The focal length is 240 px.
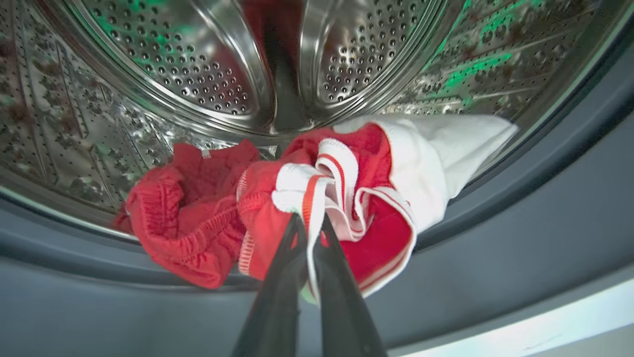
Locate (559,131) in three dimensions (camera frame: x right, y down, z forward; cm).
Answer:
(12.5, -2.1, 11.8)

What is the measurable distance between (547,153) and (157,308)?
224mm

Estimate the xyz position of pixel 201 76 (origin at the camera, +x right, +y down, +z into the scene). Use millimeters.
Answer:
(-166, -140, 349)

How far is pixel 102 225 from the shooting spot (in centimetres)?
13.9

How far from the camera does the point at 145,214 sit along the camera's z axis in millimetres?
144

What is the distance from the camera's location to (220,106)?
38.1 centimetres

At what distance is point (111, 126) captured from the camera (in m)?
0.29

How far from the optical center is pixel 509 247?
0.12 m

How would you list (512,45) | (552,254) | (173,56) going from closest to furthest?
(552,254), (512,45), (173,56)

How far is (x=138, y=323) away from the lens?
121mm

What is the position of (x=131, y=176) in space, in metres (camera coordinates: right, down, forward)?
(-0.217, 0.005, 0.280)

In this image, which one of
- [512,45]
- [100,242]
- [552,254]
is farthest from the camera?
[512,45]

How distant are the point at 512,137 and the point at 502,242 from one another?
62mm

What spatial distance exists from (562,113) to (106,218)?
0.860 ft

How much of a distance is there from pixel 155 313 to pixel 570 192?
0.21m

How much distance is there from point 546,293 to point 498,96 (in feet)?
0.69

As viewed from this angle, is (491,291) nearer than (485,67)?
Yes

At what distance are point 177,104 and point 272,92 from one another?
5.76 inches

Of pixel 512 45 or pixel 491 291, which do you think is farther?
pixel 512 45

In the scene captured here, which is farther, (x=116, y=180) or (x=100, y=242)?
(x=116, y=180)

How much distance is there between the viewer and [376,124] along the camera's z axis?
0.485ft

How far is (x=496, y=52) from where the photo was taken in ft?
0.83

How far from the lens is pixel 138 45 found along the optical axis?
314mm
